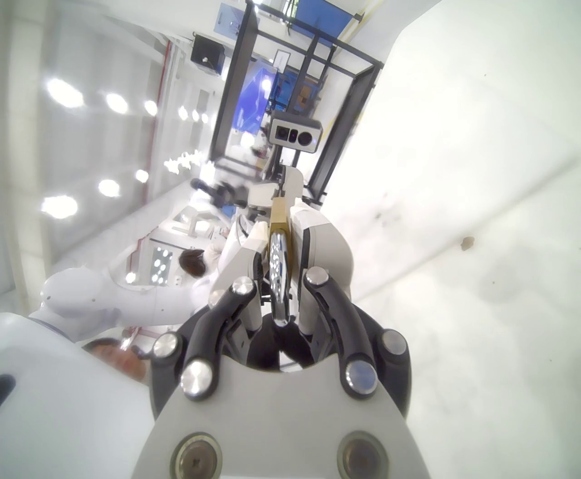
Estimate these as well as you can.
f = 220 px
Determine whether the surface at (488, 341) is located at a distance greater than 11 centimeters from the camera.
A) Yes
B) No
A
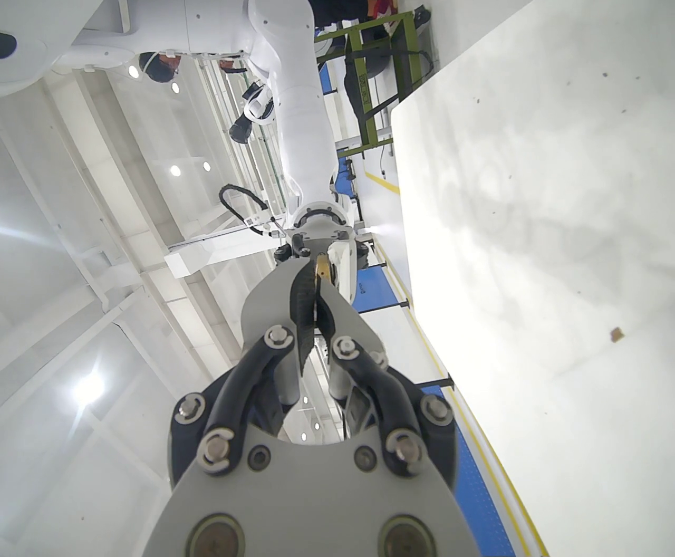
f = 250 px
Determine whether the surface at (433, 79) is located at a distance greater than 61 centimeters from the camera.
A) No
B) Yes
A
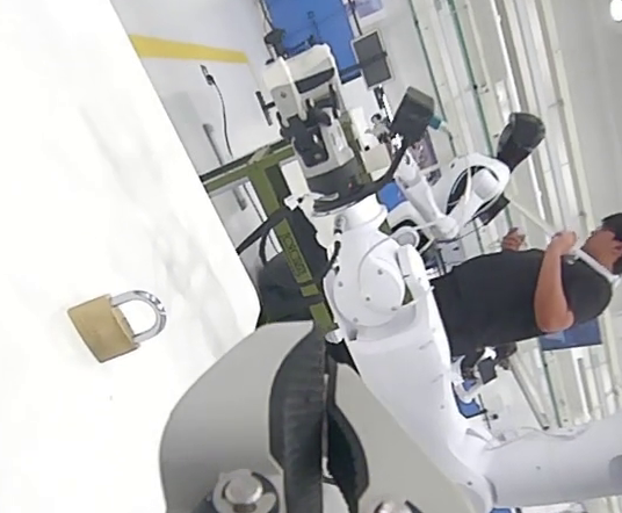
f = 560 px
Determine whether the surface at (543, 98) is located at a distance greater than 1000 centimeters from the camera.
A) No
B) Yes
A
